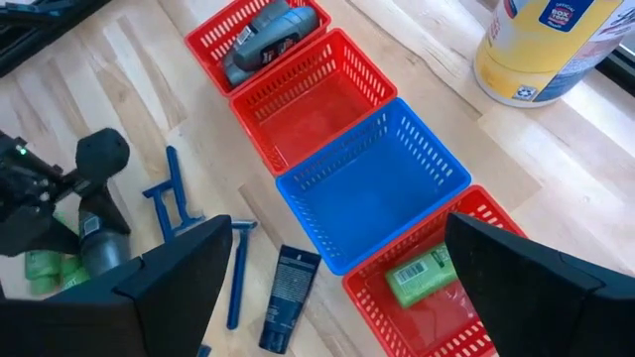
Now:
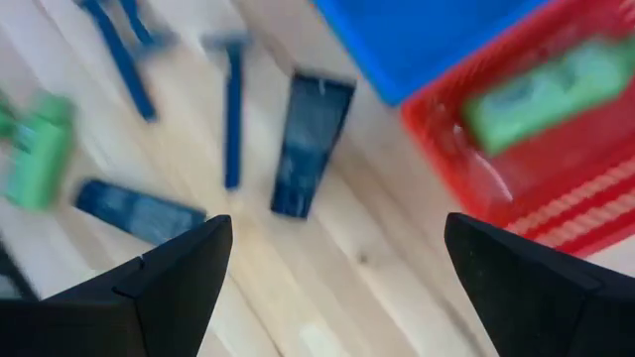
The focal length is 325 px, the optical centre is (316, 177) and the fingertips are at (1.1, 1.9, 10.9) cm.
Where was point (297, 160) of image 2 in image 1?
[279, 309]
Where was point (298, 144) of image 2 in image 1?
[281, 297]
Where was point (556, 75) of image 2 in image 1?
[434, 259]
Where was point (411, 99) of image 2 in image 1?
[351, 272]
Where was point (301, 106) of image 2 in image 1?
[284, 271]
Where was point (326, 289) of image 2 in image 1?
out of view
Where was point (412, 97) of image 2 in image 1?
[352, 271]
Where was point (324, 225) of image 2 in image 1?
out of view
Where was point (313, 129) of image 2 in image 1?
[291, 286]
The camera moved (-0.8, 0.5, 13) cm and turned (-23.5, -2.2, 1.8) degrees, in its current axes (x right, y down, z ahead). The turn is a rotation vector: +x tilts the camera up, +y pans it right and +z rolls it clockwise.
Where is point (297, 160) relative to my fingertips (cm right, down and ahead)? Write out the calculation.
Same point in image 1: (279, 309)
Lens distortion: small, but the parallax is too slight for a reliable depth
Depth ≈ 21.9 cm
Right of the camera = (x - centre x) · depth / focal length = (297 - 316) · 21.9 / 325 = -1.3 cm
Down from the camera = (y - centre y) · depth / focal length = (160 - 177) · 21.9 / 325 = -1.1 cm
Offset = (right, down, depth) - fingertips = (-1.3, -1.1, 21.9) - (1.1, 1.9, 10.9) = (-2.4, -3.0, 11.0) cm
Between the fingers? no
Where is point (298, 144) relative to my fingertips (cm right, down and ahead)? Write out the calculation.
Same point in image 1: (281, 297)
Lens distortion: small, but the parallax is too slight for a reliable depth
Depth ≈ 22.0 cm
Right of the camera = (x - centre x) · depth / focal length = (298 - 316) · 22.0 / 325 = -1.2 cm
Down from the camera = (y - centre y) · depth / focal length = (144 - 177) · 22.0 / 325 = -2.2 cm
Offset = (right, down, depth) - fingertips = (-1.2, -2.2, 22.0) - (1.1, 1.9, 10.9) = (-2.3, -4.1, 11.1) cm
Between the fingers? no
